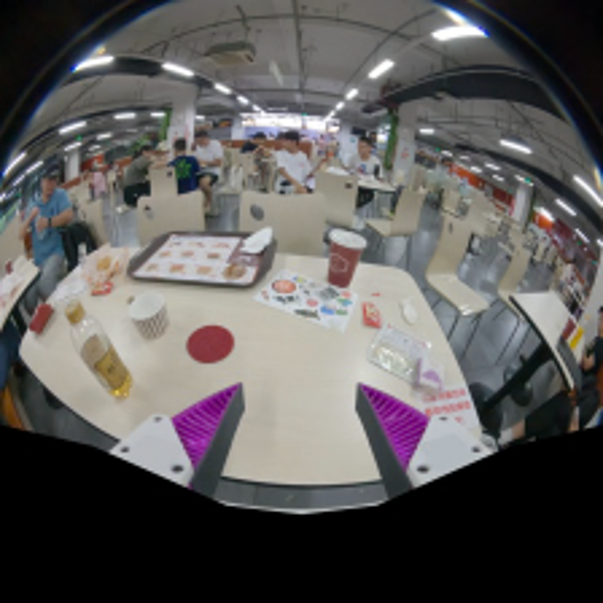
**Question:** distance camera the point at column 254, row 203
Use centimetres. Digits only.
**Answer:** 83.1

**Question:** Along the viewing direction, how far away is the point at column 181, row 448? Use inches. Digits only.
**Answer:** 2.6

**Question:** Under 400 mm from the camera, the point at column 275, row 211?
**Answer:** Nope.

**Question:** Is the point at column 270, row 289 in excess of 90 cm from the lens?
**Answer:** Nope.

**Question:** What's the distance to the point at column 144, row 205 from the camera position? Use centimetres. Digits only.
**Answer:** 79.1

